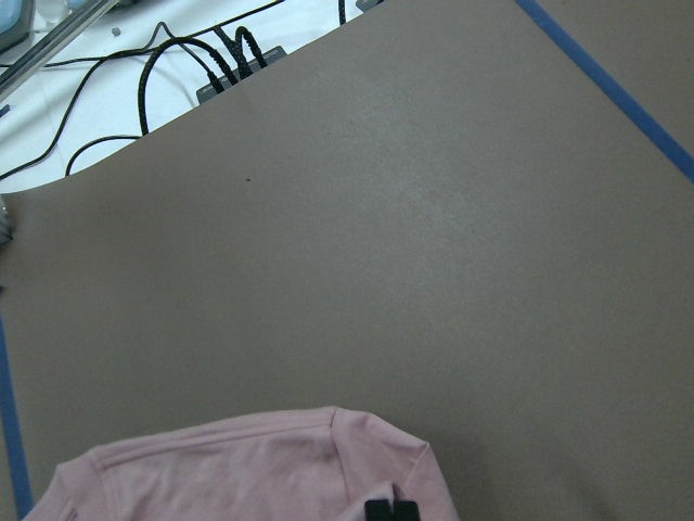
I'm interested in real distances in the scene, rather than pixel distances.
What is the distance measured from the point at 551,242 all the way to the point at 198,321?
20.0 centimetres

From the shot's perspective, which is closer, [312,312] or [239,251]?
[312,312]

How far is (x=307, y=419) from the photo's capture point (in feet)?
0.84

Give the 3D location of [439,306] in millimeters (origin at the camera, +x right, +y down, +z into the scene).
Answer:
(48, 25, 265)

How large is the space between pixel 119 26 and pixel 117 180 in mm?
319

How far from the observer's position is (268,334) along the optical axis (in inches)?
10.95

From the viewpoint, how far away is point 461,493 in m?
0.23

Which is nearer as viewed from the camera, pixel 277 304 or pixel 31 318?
pixel 277 304

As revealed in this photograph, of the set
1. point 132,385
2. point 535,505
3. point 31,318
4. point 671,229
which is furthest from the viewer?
point 31,318

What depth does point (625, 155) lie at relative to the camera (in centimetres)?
27.6

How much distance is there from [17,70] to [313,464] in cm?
50.7

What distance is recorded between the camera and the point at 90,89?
21.10 inches

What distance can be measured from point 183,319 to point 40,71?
443mm

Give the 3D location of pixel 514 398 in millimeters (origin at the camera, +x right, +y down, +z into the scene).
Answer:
(79, 67, 240)

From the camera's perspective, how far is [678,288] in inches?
9.60

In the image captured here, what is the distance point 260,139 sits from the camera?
33.2 cm

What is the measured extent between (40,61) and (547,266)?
52.8cm

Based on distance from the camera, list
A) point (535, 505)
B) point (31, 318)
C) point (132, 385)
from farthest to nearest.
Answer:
point (31, 318)
point (132, 385)
point (535, 505)

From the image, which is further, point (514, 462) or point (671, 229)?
point (671, 229)

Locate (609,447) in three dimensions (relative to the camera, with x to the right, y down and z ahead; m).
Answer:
(0.117, 0.085, 0.224)

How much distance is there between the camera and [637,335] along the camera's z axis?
240 mm

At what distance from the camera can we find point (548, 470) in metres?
0.23

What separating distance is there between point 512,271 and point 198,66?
0.40m
